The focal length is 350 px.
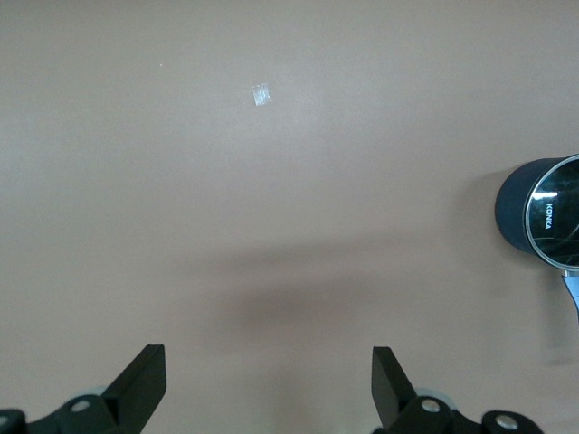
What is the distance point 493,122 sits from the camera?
55.4 cm

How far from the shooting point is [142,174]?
0.568 meters

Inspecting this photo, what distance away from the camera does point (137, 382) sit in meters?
0.122

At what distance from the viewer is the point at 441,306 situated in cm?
60.2

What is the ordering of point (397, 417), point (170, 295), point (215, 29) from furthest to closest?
1. point (170, 295)
2. point (215, 29)
3. point (397, 417)

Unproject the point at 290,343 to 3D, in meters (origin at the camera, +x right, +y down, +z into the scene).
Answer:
(-0.003, 0.214, 0.612)

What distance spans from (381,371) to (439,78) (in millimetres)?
534

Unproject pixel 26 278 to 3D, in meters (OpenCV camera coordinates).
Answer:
(-0.455, 0.099, 0.595)

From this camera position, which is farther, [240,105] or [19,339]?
[19,339]

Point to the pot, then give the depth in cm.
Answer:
(542,222), 54.8 cm

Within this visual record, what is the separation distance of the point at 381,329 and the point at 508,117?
0.405 metres

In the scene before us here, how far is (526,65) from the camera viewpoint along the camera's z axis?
54.0 cm

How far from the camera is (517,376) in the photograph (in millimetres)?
622

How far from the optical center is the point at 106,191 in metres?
0.572

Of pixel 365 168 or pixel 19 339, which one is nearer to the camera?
pixel 365 168

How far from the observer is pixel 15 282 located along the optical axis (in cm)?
59.7

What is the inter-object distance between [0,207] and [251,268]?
16.83 inches

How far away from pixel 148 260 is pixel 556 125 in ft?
2.300
